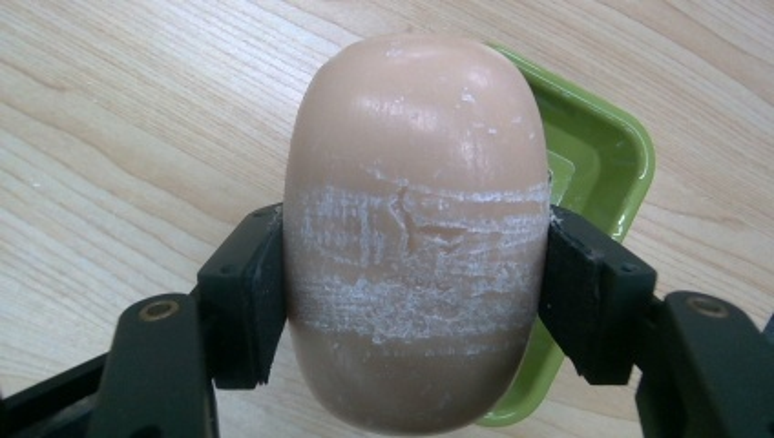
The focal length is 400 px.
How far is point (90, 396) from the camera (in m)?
0.061
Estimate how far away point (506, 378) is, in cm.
8.1
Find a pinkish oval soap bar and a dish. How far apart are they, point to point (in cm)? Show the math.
Pinkish oval soap bar: at (415, 238), depth ≈ 7.1 cm
Dish: at (597, 156), depth ≈ 16.4 cm
Difference across the image ≈ 8.8 cm
Depth difference = 16.4 − 7.1 = 9.3 cm
Straight-line distance = √(difference across the image² + depth difference²) = √(8.8² + 9.3²) = 12.8 cm
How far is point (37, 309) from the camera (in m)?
0.172
